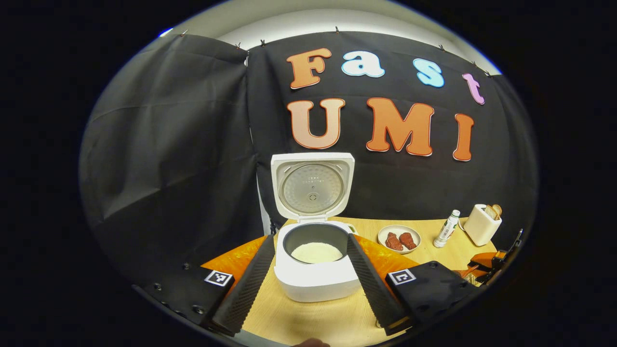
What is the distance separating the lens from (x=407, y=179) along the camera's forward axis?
655mm

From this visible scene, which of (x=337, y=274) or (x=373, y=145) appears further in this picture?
(x=373, y=145)

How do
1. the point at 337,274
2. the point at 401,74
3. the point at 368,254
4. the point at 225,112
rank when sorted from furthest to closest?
the point at 225,112, the point at 401,74, the point at 337,274, the point at 368,254

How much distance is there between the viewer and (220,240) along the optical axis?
0.71 meters

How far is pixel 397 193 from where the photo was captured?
691 millimetres

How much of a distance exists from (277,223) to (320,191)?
837mm

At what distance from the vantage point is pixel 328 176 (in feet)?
1.46

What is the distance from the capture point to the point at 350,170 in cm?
43.3

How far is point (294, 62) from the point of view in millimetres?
717

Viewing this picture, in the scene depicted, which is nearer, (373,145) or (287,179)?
(287,179)

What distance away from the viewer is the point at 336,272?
261mm

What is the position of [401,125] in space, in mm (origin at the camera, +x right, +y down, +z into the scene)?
(452, -275, 601)

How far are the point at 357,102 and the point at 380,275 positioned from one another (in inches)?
31.47

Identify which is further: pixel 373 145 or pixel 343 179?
pixel 373 145

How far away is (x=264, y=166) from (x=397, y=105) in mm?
914

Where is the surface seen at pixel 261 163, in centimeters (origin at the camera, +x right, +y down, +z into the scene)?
(-32.0, -9.8, 102.5)

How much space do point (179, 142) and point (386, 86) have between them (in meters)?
1.01

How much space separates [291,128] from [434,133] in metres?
0.80

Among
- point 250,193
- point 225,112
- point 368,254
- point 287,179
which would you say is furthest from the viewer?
point 250,193

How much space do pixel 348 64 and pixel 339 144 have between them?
20.91 inches

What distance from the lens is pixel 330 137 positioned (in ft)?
2.56

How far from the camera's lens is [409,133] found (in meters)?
0.60

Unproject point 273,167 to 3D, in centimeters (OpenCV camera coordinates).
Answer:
(-9.3, -2.4, 41.5)
